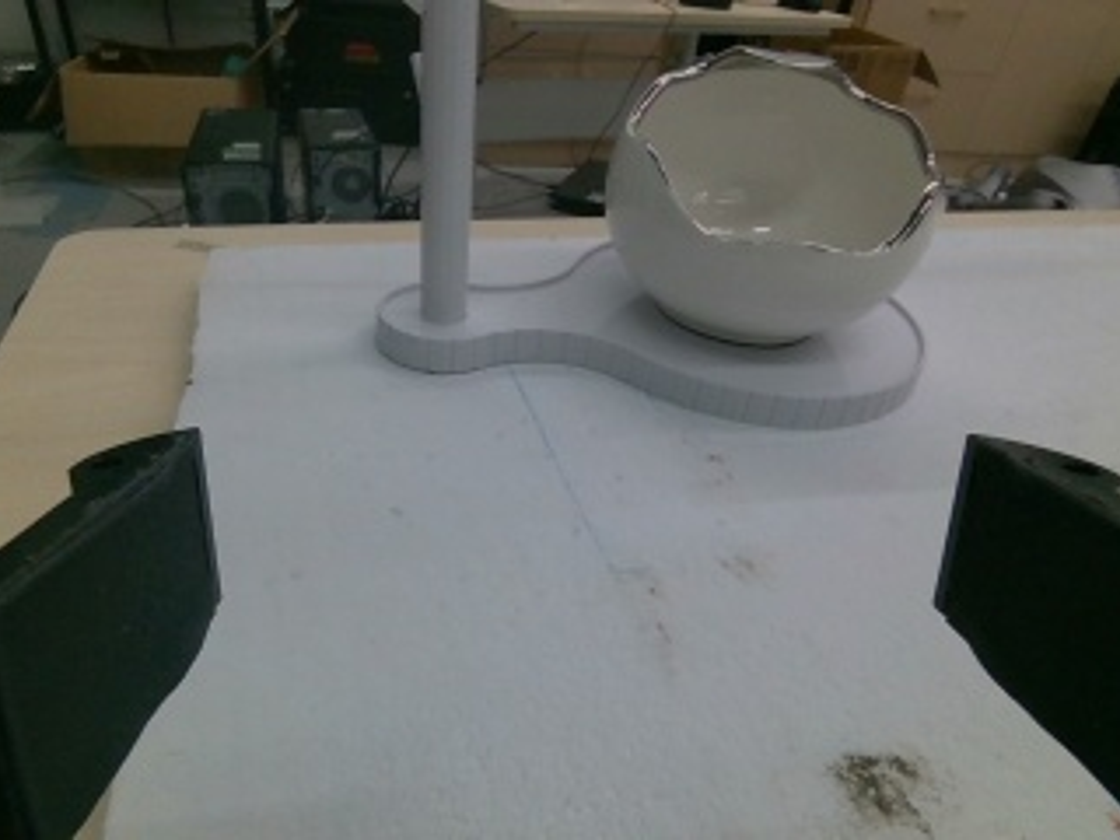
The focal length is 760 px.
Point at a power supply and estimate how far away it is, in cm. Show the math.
Position in the image: (229, 169)
Opposite edges: (183, 166), (281, 166)
Size in the image = 281 - 183 = 98 px
Real size: about 17.5 cm
Depth = focal length * real size / size in the image = 760 * 17.5 / 98 = 135.7 cm
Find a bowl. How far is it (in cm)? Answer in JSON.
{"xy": [771, 208], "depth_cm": 37.4}
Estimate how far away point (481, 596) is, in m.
0.22
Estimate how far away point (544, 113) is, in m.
2.13
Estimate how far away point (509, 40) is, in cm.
210.9
